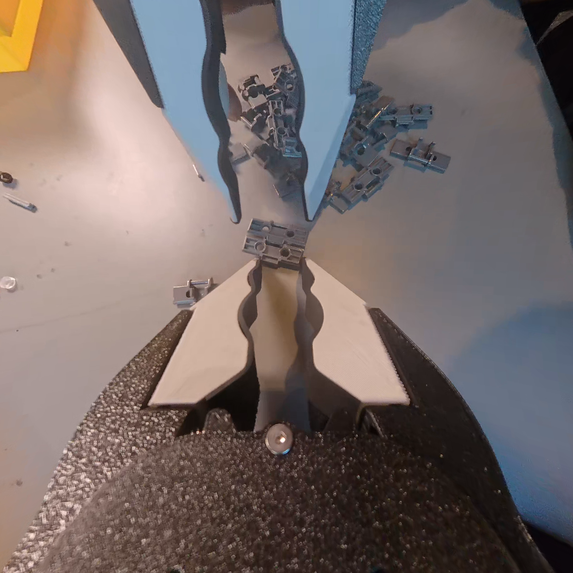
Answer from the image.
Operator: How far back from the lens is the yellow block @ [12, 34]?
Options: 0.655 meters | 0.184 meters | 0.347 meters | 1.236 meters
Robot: 0.184 meters
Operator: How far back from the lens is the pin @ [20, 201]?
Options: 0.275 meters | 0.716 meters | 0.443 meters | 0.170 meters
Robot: 0.170 meters
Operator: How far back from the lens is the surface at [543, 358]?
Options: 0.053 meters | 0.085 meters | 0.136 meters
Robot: 0.136 meters
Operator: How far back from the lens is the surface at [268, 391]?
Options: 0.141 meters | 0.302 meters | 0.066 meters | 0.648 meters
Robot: 0.141 meters
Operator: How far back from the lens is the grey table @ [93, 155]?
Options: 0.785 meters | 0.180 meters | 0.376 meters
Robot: 0.180 meters
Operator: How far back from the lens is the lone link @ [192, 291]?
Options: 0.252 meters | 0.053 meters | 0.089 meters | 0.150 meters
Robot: 0.150 meters
